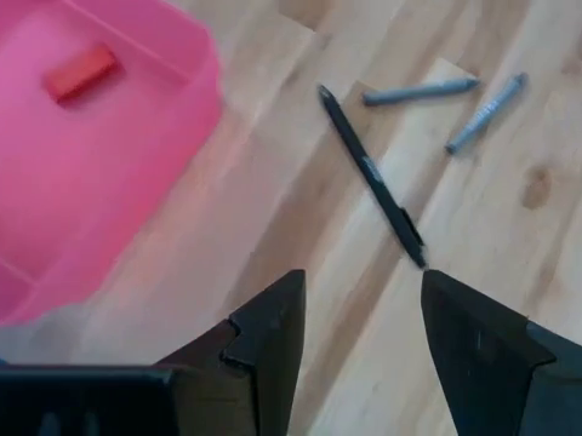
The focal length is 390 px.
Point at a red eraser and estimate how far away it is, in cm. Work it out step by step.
Pixel: (81, 70)
Opposite edges: (48, 94), (113, 55)
Apparent size = sqrt((113 - 48)^2 + (94 - 55)^2) = 76 px
True size: about 5.0 cm
Depth = focal length * true size / apparent size = 390 * 5.0 / 76 = 25.7 cm
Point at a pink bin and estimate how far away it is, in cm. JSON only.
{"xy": [17, 206], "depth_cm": 25.4}
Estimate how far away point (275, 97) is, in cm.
28.1
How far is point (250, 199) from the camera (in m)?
0.27
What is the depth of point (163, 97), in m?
0.28
